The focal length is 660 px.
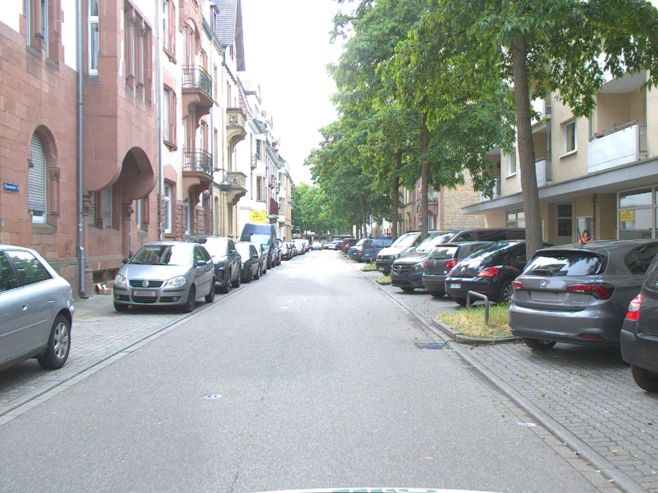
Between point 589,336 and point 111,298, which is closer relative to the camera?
point 589,336

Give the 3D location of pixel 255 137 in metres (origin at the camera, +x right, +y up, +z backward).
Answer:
(-6.68, 9.51, -60.88)

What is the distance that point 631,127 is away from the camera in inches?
932

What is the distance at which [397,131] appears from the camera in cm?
2808

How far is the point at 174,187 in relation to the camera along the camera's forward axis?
92.9 ft

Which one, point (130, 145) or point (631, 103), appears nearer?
point (130, 145)

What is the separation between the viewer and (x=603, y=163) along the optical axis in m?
22.4

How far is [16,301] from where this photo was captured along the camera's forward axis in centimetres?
678

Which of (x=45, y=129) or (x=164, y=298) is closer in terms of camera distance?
(x=164, y=298)

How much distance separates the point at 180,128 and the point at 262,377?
23328mm

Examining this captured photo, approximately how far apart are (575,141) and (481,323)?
691 inches

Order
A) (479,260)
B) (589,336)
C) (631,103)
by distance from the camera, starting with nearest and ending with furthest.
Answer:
(589,336) < (479,260) < (631,103)

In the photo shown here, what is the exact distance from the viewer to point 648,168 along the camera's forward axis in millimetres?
17211

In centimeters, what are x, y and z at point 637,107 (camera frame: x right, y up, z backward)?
(1094, 471, -2323)

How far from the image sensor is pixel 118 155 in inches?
681

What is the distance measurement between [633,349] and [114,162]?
14.0 metres

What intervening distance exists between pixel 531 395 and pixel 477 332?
3765mm

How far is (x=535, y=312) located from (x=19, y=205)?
10667mm

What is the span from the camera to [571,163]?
86.6 ft

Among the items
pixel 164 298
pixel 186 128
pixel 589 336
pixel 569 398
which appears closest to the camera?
pixel 569 398

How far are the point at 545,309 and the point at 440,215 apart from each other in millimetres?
42003

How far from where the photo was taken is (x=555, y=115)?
2800 cm

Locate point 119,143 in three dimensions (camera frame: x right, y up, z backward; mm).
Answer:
(-5424, 2538, -17328)
